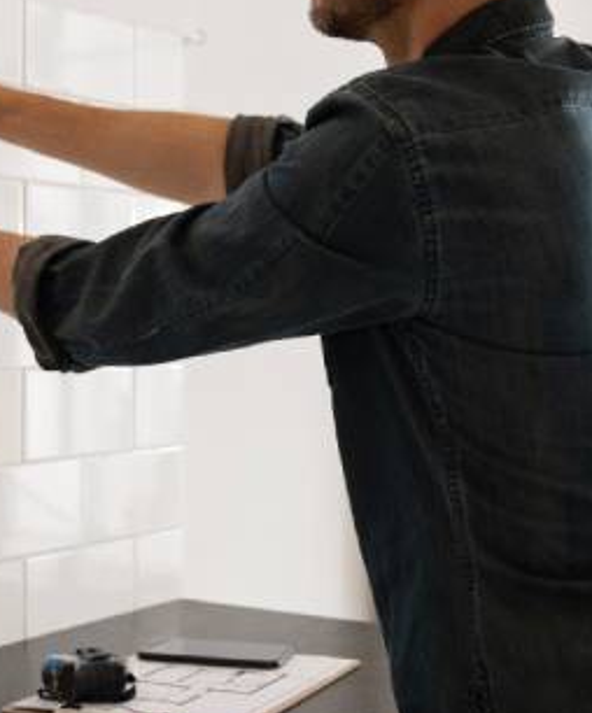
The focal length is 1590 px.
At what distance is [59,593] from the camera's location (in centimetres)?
192

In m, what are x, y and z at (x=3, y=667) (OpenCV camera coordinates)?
(-0.31, 0.33, 1.72)

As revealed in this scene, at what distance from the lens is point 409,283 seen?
1085mm

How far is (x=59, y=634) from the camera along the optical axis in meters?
1.90

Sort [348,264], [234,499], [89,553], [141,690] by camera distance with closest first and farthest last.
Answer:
[348,264] → [141,690] → [89,553] → [234,499]

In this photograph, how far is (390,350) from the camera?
1150 millimetres

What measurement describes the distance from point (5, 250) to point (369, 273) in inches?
14.0

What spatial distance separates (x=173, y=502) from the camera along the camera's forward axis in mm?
2125

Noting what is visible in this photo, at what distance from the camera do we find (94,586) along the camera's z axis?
6.49 ft

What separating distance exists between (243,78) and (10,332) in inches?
34.1

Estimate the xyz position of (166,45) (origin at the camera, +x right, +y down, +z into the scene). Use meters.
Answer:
(-0.17, -0.41, 2.11)

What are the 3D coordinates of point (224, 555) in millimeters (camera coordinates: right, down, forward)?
(-111, 312, 2521)

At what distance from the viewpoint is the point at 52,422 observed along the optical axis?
1.91 meters

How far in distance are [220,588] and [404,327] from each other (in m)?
1.43

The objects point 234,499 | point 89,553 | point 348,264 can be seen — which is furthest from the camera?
point 234,499

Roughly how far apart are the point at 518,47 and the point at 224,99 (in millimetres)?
1343

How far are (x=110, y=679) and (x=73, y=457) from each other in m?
0.46

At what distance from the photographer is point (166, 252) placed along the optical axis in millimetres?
1138

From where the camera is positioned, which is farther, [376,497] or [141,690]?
[141,690]

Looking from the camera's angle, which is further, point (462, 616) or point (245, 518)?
point (245, 518)

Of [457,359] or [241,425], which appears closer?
[457,359]

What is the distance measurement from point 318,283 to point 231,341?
9cm

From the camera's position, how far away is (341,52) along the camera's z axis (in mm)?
2874
